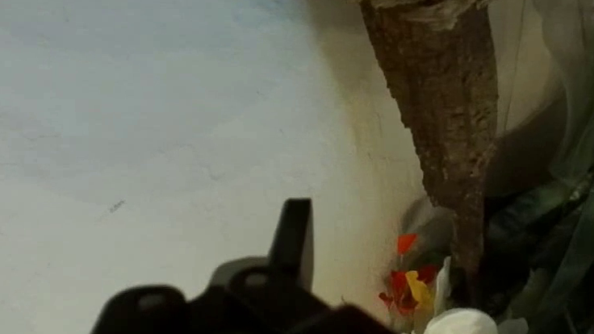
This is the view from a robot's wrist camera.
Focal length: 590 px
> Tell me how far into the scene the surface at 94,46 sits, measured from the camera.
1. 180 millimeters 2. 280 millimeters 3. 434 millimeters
2
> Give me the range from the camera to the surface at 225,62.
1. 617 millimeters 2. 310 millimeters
2
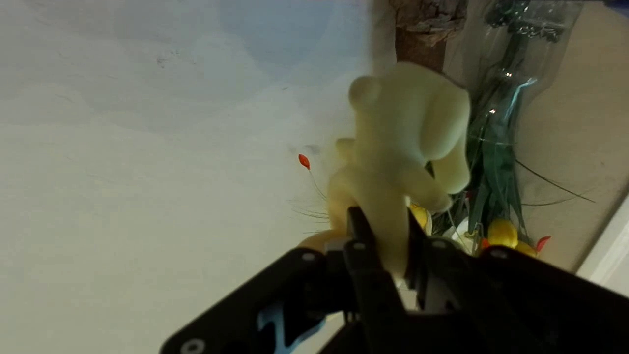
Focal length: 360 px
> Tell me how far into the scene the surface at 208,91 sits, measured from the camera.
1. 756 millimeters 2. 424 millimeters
2
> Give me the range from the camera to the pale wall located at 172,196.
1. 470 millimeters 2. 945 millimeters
1
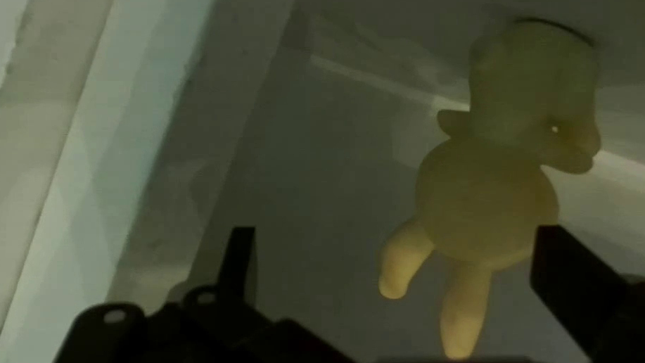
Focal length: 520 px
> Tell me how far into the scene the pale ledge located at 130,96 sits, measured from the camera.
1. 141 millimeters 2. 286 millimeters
1
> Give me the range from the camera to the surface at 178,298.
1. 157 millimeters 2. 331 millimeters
1
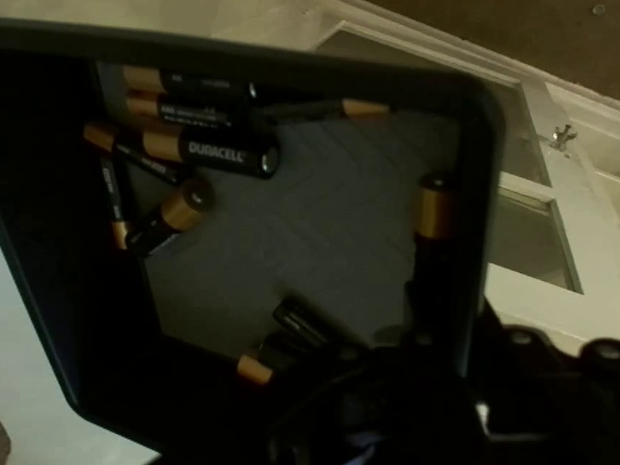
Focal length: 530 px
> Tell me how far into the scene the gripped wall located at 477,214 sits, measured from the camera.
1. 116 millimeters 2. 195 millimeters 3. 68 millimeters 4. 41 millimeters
1
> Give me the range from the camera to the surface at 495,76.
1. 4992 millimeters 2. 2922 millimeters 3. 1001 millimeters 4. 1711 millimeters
3
